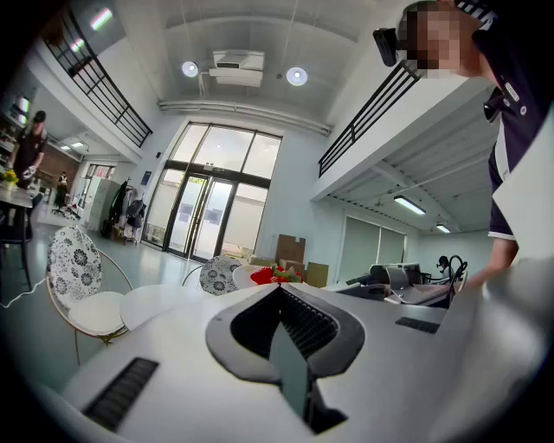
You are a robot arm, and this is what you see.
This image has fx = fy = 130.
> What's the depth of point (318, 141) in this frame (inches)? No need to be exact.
148
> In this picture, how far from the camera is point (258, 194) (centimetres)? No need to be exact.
358
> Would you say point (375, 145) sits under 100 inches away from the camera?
yes
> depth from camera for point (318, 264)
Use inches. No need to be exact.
125
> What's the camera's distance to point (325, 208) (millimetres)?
3455
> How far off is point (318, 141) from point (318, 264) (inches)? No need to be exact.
147
